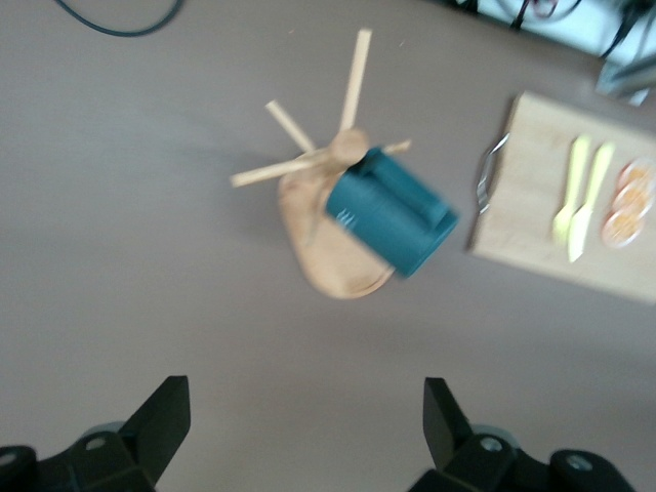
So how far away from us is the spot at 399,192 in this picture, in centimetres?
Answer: 30.4 cm.
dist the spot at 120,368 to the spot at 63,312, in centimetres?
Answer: 11.0 cm.
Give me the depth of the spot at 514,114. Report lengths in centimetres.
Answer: 57.1 cm.
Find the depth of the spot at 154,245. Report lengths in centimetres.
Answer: 54.7 cm.
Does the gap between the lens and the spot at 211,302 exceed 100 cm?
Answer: No.
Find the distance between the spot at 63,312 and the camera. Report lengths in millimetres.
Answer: 543 mm.
